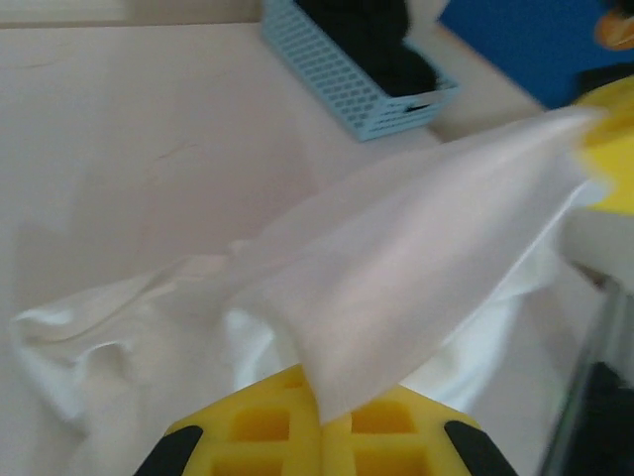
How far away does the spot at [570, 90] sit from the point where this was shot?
About 56.0 cm.
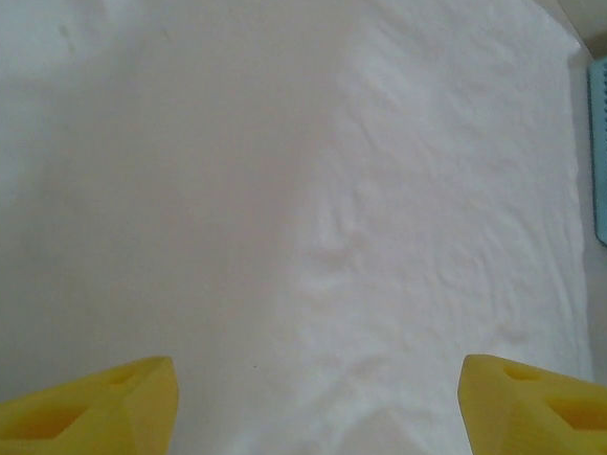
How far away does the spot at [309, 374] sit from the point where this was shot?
About 18.2 cm.
